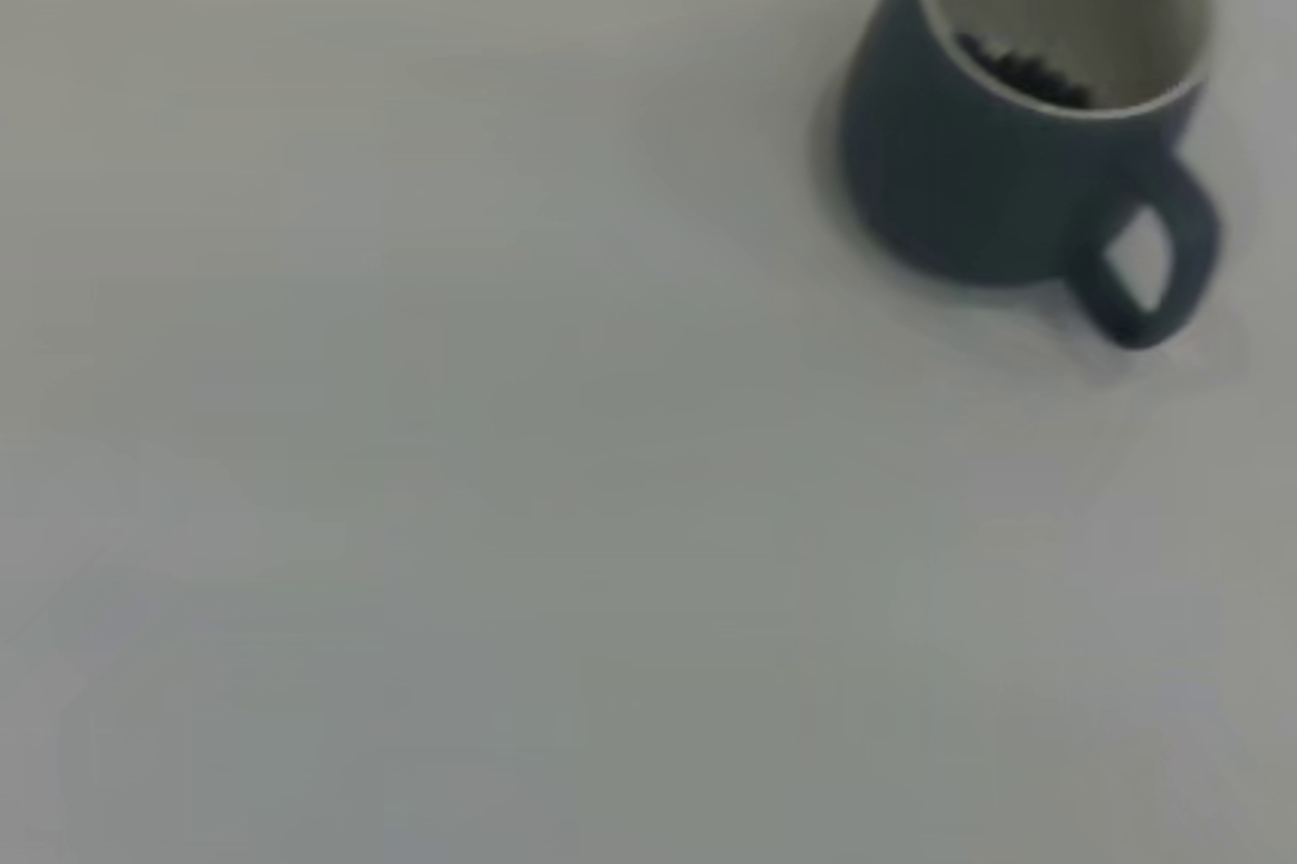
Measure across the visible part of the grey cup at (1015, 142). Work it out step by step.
Physical size ≈ 10.5 cm
Opposite edges: (834, 142), (1180, 142)
Size in the image = 1180 - 834 = 346 px
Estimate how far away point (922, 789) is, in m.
0.514
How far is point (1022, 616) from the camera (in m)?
0.532
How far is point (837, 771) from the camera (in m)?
0.512
